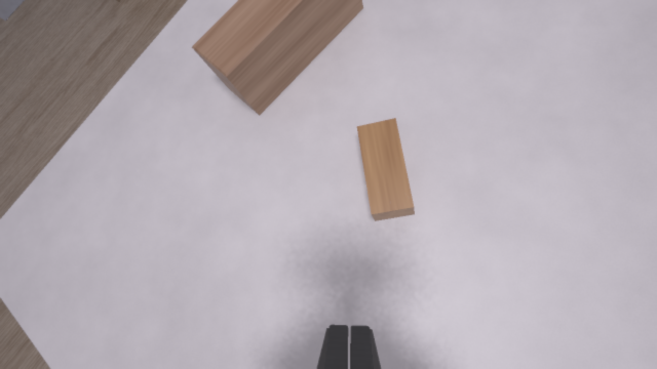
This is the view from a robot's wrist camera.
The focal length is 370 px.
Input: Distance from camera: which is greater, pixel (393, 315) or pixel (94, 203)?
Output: Pixel (94, 203)
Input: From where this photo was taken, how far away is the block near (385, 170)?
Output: Roughly 254 mm
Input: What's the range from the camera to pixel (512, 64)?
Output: Roughly 279 mm
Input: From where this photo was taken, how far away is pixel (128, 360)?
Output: Roughly 279 mm
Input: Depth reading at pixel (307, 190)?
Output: Roughly 287 mm
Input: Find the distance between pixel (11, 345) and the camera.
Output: Roughly 1300 mm
